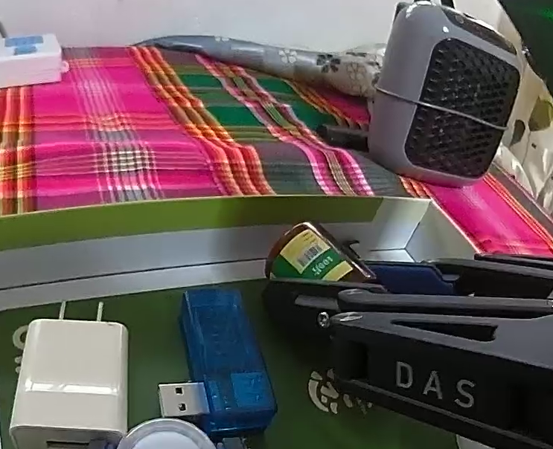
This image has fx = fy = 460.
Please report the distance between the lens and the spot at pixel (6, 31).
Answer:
38.9 centimeters.
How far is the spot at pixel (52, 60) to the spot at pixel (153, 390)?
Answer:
29.5 centimeters.
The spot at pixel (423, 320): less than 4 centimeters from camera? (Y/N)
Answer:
N.
